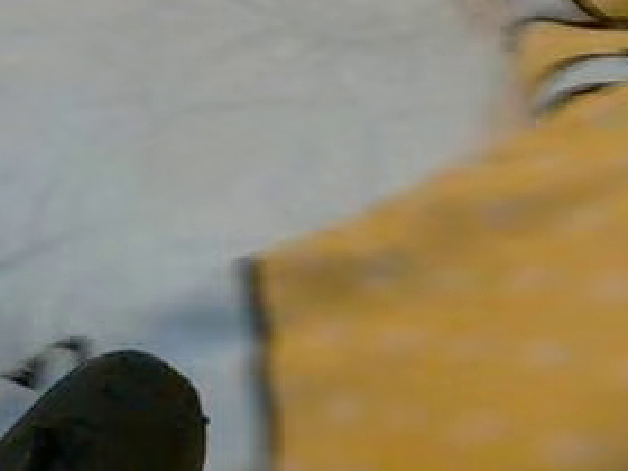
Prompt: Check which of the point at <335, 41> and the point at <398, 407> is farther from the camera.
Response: The point at <335, 41>

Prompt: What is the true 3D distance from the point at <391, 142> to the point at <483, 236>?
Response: Roughly 15.7 centimetres

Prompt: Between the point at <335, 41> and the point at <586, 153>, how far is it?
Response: Roughly 28.5 centimetres

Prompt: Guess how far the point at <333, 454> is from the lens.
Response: Roughly 25.5 centimetres

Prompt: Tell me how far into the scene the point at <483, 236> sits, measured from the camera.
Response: Roughly 27.6 centimetres

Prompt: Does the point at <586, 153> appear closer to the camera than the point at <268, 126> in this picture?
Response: Yes

